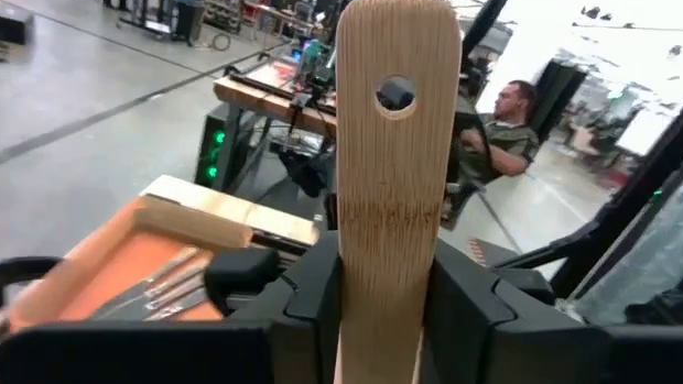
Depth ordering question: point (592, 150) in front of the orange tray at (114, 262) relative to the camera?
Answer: no
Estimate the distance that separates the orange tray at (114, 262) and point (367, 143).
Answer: 1.8 ft
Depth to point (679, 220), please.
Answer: 6.4 ft
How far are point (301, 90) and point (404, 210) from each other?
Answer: 5.9 ft
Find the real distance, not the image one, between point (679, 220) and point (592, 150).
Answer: 9.0 ft
